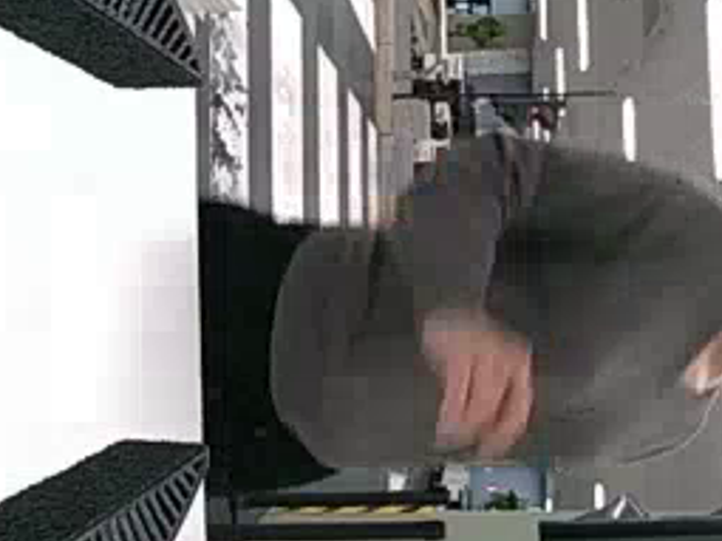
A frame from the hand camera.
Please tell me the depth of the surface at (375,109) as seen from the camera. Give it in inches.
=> Roughly 248.1 in from the viewpoint.
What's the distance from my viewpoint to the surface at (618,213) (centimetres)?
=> That's 71.5 cm.
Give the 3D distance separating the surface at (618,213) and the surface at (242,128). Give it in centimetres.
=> About 230.1 cm.
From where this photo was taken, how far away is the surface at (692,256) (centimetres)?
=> That's 69.8 cm.
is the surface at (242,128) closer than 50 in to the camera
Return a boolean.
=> False
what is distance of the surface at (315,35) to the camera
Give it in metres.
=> 4.066 m or so.
